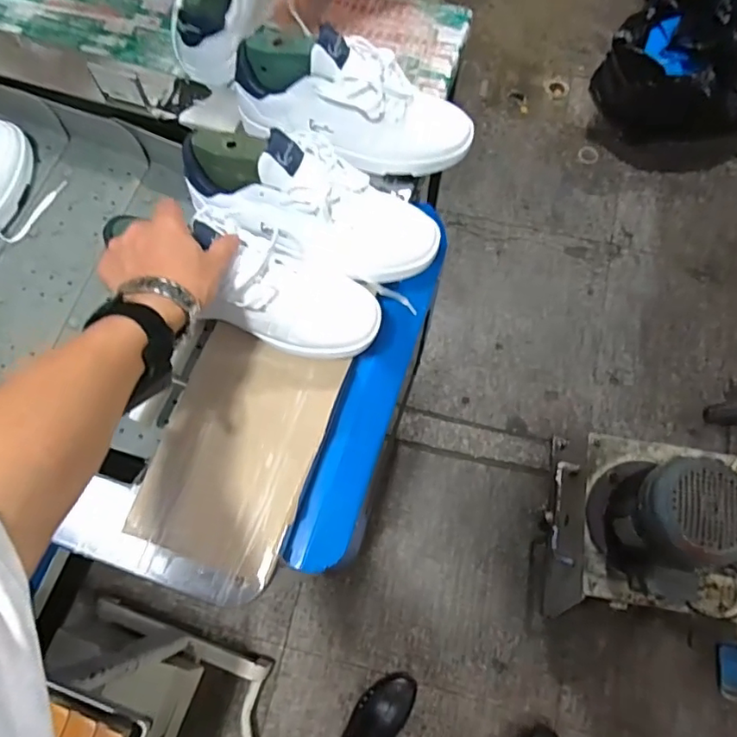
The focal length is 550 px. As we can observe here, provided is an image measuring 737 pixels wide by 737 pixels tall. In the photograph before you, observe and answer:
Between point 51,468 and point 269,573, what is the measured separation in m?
0.306

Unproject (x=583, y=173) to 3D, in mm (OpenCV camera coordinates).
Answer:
(627, -566, 1600)

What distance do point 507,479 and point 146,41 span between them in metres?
1.139

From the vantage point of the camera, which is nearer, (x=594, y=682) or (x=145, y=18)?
(x=145, y=18)

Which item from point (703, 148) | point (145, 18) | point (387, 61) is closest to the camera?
point (387, 61)

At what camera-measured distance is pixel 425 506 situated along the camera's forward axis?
1.307 m

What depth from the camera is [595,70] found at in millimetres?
1693

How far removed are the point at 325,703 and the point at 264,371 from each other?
0.910 m

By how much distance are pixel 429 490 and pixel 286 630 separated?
1.465ft

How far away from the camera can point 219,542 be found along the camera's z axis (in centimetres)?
55.5

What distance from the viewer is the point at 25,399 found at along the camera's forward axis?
304 millimetres

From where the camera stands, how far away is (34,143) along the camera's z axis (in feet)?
2.436

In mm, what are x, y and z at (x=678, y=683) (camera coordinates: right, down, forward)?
(657, 668, 1164)

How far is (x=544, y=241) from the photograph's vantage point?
152.4 centimetres

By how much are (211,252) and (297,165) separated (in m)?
0.143

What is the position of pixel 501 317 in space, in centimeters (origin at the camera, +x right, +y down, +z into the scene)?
(35.4, -13.6, 146.0)

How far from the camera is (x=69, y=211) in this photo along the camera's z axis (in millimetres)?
727

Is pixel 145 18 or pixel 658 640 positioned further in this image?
pixel 658 640

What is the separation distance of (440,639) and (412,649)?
2.55 inches

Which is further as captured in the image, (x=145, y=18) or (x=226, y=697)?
(x=226, y=697)

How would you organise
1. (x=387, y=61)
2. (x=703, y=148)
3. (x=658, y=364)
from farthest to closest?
(x=703, y=148) > (x=658, y=364) > (x=387, y=61)

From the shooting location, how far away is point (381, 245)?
2.021 feet

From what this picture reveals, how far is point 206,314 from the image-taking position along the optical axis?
1.937 feet
